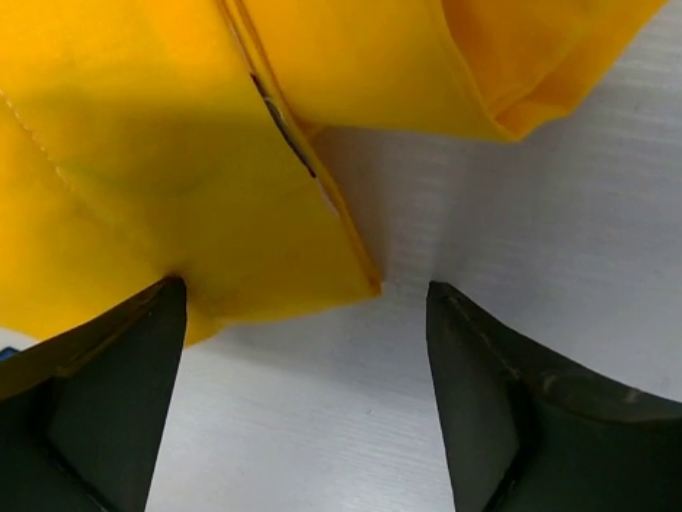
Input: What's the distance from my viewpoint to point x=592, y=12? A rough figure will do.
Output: I'd estimate 9 centimeters.
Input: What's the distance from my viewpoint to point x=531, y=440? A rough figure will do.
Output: I'd estimate 7 centimeters.
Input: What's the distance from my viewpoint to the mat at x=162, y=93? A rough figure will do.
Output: I'd estimate 10 centimeters.
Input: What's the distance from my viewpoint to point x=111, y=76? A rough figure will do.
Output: I'd estimate 10 centimeters.
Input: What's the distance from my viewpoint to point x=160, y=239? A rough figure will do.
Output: I'd estimate 13 centimeters.
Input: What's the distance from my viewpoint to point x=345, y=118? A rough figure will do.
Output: I'd estimate 10 centimeters.
